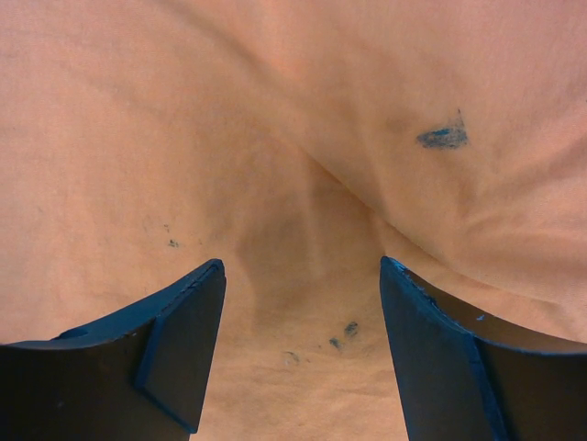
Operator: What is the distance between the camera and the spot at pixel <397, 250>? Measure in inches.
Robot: 5.9 inches
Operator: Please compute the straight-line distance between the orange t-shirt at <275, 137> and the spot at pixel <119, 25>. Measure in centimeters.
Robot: 8.5 centimeters
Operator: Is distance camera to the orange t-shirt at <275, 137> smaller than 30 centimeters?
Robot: Yes
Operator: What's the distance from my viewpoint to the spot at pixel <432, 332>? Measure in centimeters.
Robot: 8.8 centimeters
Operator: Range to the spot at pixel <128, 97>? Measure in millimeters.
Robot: 158 millimeters
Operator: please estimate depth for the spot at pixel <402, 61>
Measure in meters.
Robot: 0.139 meters
